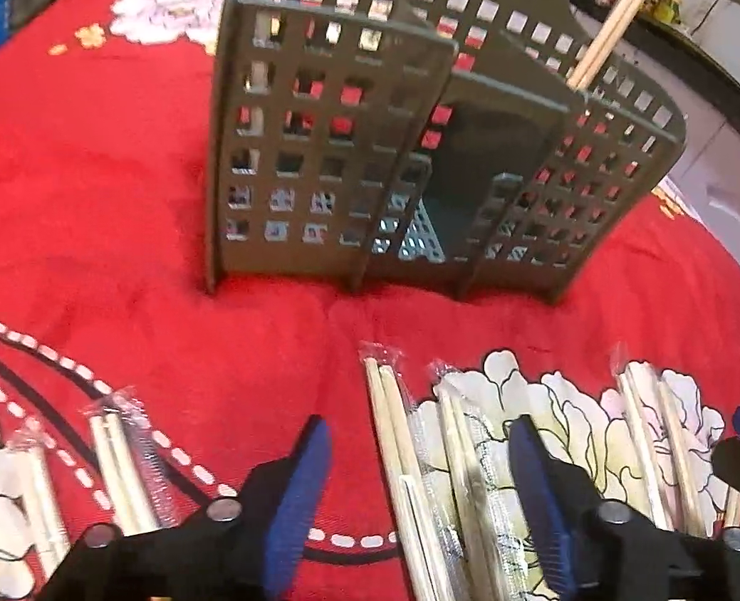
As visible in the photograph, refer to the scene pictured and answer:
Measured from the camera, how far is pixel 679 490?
6.19 inches

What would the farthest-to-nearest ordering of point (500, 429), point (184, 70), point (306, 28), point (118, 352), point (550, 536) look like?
point (184, 70) → point (500, 429) → point (118, 352) → point (306, 28) → point (550, 536)

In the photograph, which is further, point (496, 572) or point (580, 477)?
point (496, 572)

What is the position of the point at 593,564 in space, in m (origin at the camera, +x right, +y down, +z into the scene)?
(0.039, 0.047, 0.060)

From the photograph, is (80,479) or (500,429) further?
(500,429)

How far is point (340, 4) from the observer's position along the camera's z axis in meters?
0.151

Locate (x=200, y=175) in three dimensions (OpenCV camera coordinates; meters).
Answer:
(-0.082, -0.060, 0.195)

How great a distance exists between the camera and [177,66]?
0.258m

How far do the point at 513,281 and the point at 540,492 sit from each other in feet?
0.436

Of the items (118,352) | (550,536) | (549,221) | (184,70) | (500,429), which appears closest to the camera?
(550,536)

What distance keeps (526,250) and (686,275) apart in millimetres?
190

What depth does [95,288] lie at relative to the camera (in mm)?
141

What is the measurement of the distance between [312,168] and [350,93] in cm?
2.7

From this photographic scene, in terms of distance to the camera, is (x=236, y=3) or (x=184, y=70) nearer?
(x=236, y=3)

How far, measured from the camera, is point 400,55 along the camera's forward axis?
0.107 metres

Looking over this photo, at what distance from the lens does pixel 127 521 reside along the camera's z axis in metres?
0.096

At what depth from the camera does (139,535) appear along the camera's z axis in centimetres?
6.9

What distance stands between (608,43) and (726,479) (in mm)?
206

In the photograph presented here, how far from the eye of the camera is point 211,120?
0.113 m

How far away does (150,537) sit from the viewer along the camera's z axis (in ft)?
0.224

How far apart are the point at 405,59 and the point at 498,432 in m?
0.128

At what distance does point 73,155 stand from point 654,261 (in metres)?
0.356

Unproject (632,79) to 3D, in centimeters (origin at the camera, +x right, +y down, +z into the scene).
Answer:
(11.9, -10.6, 16.0)
